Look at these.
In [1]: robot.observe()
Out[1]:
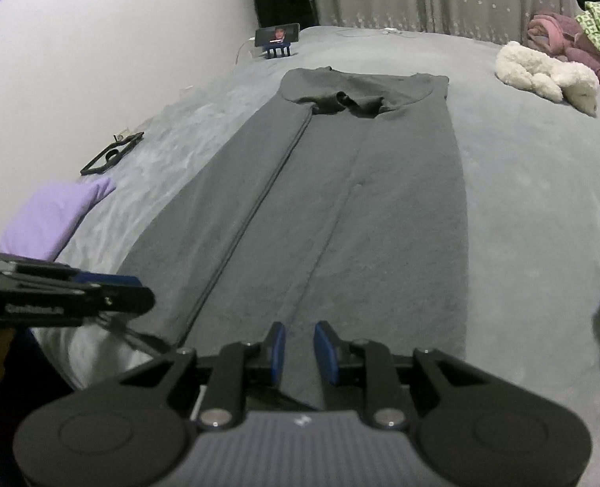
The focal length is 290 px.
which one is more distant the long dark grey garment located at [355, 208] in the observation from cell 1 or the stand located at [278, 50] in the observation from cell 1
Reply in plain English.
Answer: I'd go with the stand.
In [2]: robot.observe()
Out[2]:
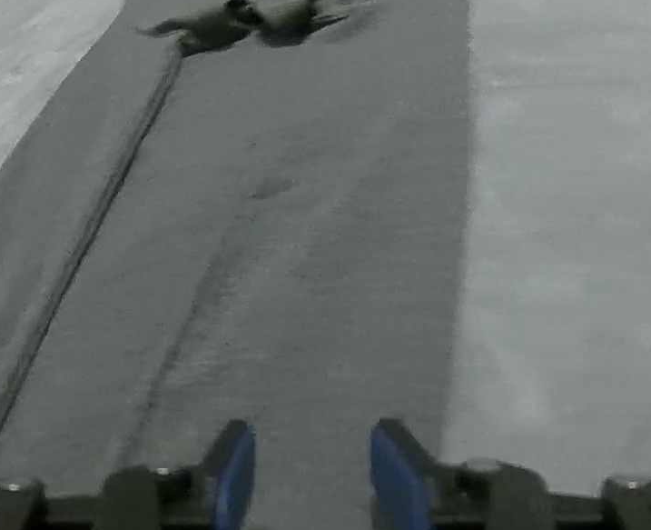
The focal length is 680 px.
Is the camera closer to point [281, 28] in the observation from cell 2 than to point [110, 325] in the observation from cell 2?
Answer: no
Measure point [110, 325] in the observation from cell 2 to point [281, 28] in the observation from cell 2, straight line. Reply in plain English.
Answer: Around 24.0 cm, point to point.
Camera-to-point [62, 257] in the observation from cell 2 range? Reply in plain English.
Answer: I'd say 30.0 cm.
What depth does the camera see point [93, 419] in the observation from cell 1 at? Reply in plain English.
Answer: About 4.3 cm from the camera.
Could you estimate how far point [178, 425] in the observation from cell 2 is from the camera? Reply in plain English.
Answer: The depth is 21.9 cm.
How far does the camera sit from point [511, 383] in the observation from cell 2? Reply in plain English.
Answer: 20.7 cm.
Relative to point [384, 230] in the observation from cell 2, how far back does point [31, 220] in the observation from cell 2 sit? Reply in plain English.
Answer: About 6.7 cm further away.
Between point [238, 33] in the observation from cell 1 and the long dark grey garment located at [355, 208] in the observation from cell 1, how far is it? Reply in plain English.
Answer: roughly 219.9 cm
